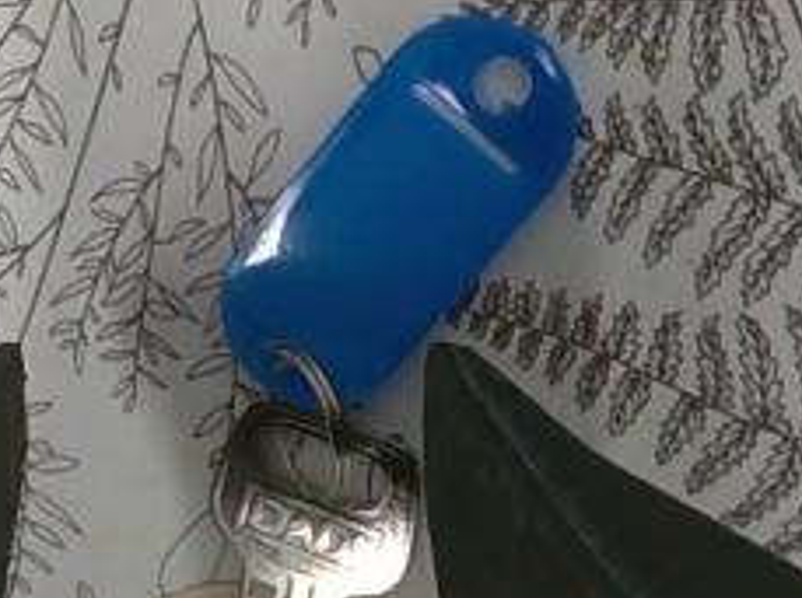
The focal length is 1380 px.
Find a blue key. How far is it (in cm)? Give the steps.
Position in the image: (460, 134)
Edges: (263, 383), (541, 36)
Span in pixels = √((541 − 263)² + (383 − 36)²) = 445 px
Real span ≈ 4.9 cm
Distance = focal length × real span / span in pixels = 1380 × 4.9 / 445 = 15.2 cm
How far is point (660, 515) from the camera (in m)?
0.095
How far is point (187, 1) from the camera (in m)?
0.160
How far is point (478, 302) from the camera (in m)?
0.151
